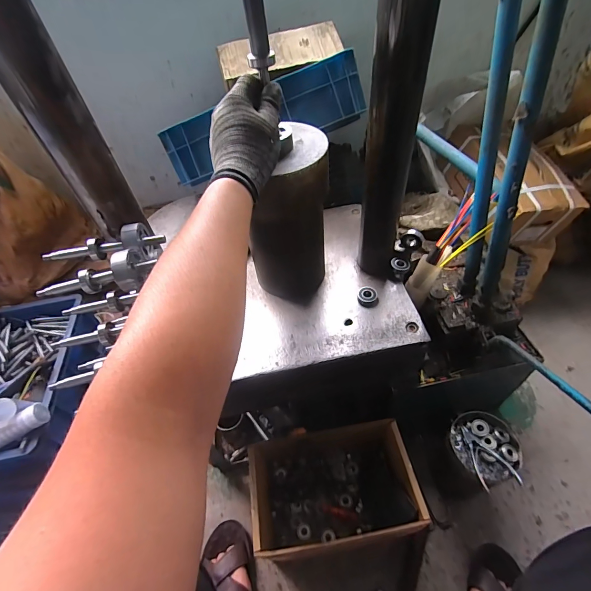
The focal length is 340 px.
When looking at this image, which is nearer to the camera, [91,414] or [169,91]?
[91,414]

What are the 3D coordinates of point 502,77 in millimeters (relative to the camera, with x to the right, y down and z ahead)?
(284, -299, 463)

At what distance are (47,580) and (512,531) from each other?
0.923m

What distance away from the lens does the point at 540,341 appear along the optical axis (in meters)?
1.007

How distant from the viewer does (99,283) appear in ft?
1.414

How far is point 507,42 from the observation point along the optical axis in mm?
434

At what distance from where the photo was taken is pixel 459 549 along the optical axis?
2.383ft

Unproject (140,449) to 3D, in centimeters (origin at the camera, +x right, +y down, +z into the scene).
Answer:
(-8.3, 8.2, 18.0)

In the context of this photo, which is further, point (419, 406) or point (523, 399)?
point (523, 399)

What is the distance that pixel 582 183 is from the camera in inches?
39.25

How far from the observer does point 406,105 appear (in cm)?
41.9

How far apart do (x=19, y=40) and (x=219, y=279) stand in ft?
0.989

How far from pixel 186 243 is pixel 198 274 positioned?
41mm

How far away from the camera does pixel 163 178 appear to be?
3.502ft

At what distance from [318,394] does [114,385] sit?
0.737 m

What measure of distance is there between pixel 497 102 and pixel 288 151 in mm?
309

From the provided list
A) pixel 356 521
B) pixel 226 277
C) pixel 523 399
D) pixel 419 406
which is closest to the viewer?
pixel 226 277

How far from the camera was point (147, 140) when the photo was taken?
978 millimetres

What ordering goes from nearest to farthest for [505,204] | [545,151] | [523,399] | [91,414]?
1. [91,414]
2. [505,204]
3. [523,399]
4. [545,151]

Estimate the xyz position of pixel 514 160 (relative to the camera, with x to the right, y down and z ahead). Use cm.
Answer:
(30.2, -18.5, 46.4)

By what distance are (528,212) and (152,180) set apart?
1093mm

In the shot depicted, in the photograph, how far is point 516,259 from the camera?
0.985 metres

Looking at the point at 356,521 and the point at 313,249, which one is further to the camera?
the point at 356,521
